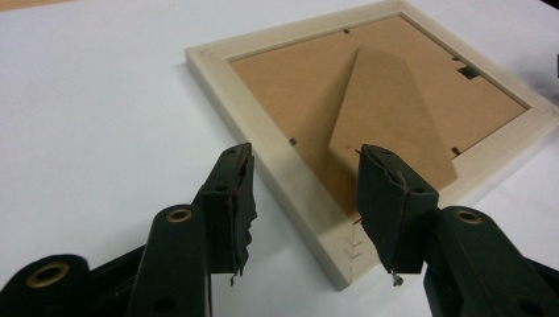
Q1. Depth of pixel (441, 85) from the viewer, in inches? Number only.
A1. 9.5

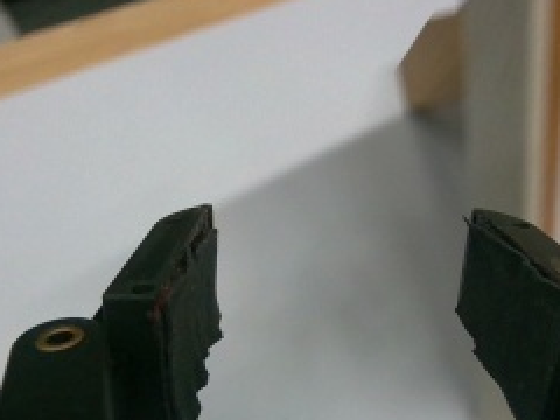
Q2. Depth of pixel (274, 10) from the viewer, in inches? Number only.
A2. 15.9

